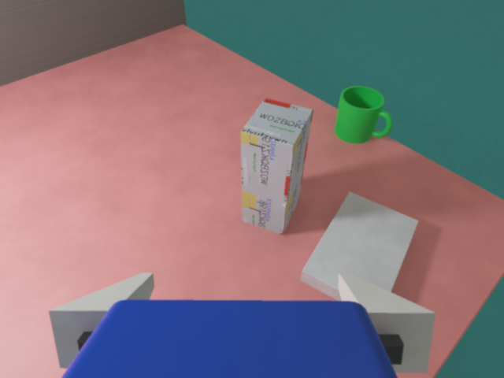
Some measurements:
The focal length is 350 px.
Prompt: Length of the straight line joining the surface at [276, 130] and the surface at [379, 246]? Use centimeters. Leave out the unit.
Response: 20.1

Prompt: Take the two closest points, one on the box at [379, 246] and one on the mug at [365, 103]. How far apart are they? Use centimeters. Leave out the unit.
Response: 13.7

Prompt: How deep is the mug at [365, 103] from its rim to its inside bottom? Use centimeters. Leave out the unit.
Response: 6.7

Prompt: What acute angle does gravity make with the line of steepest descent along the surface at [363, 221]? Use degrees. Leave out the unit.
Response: 90

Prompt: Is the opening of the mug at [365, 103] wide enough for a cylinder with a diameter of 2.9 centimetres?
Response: yes

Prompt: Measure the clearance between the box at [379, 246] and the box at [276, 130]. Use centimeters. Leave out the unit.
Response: 5.1

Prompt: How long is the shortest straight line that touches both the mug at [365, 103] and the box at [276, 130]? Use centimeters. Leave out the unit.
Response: 16.1

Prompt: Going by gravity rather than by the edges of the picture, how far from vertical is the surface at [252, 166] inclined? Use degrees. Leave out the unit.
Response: 0

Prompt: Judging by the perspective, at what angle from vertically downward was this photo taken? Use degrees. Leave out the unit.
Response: 42

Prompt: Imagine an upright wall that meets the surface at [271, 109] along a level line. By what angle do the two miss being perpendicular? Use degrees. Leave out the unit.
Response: 0

